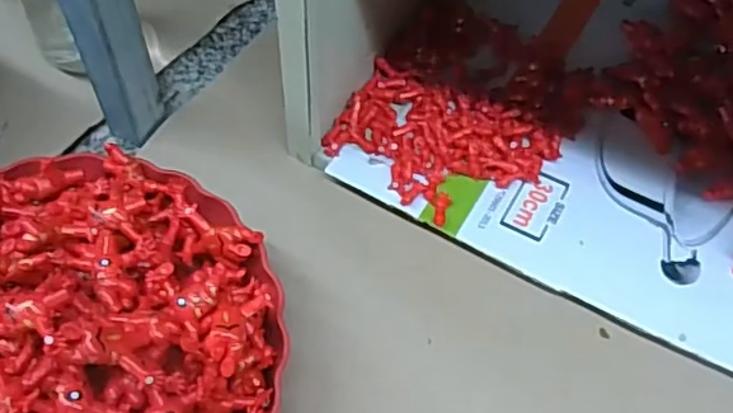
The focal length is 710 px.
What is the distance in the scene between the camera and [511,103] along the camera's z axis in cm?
48.8

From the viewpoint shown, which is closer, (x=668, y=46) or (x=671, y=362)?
(x=671, y=362)

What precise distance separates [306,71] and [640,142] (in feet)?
0.76

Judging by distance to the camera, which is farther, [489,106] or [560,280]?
[489,106]

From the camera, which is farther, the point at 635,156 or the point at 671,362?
the point at 635,156

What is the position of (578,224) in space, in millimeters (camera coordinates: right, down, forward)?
(132, 12, 449)

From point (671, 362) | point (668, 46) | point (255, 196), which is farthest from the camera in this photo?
point (668, 46)

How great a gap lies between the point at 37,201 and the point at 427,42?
0.28 metres

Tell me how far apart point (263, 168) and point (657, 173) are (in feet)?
0.85

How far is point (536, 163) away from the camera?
47.1 cm

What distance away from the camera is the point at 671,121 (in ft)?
1.60

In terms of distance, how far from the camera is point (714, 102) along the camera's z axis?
1.608ft

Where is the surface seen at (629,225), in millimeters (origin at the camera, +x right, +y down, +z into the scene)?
(163, 13, 450)

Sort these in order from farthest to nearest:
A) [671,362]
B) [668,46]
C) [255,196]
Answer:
[668,46], [255,196], [671,362]

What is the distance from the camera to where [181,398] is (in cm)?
31.9

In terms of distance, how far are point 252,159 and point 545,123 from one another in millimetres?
199

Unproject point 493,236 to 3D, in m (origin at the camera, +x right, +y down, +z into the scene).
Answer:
(0.078, 0.020, 0.441)

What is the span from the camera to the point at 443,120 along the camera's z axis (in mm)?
482

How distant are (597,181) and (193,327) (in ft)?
0.91

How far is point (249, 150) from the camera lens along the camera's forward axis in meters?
0.49

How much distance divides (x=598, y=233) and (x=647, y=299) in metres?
0.05

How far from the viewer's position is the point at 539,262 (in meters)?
0.43

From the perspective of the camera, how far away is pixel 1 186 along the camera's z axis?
402mm
